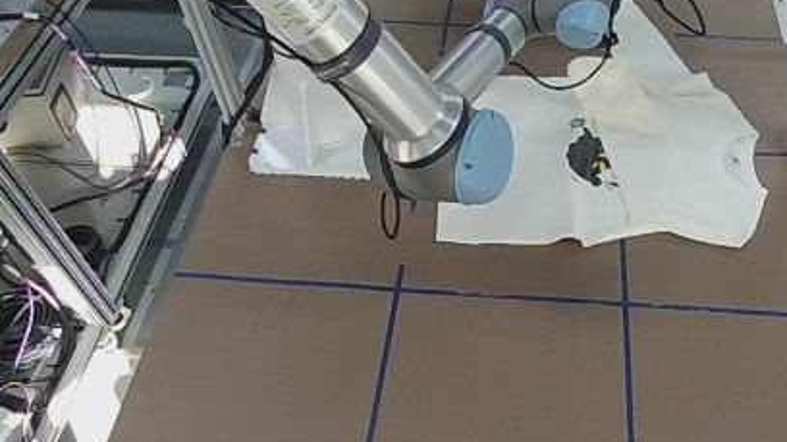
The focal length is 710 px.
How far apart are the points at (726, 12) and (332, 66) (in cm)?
134.7
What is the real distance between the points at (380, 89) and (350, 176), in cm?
65.0
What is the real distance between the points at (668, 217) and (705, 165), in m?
0.185
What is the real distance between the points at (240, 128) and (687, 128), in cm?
92.4
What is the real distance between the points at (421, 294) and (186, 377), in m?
0.406
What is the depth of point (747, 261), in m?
1.295
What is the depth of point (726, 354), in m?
1.180
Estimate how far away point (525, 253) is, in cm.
130.1
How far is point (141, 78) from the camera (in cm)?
273.2
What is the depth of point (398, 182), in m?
0.925
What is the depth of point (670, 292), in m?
1.253
